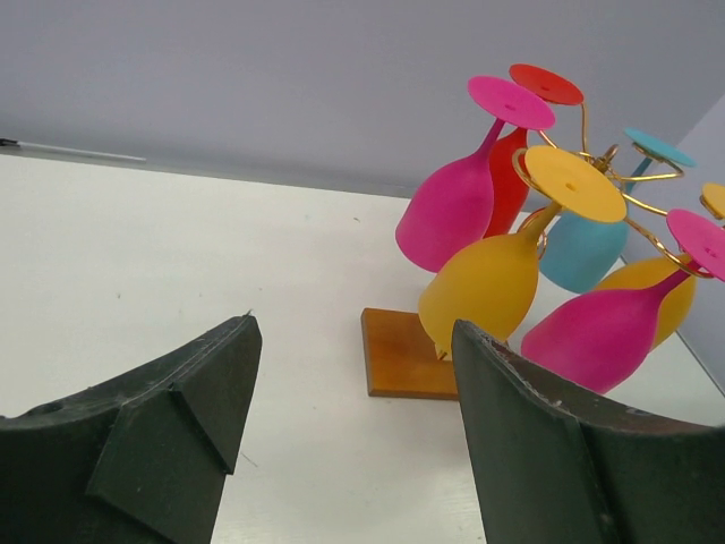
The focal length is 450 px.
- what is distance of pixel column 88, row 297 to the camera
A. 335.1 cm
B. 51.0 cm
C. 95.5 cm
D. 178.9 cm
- B. 51.0 cm
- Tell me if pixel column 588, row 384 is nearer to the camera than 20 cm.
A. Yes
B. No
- B. No
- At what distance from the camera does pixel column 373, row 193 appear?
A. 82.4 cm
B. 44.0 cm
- A. 82.4 cm
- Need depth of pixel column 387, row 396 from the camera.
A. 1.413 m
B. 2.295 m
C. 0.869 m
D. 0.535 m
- D. 0.535 m
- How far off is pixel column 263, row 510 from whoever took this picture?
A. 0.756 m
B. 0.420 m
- B. 0.420 m
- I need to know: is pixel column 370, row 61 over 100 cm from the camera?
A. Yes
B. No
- B. No
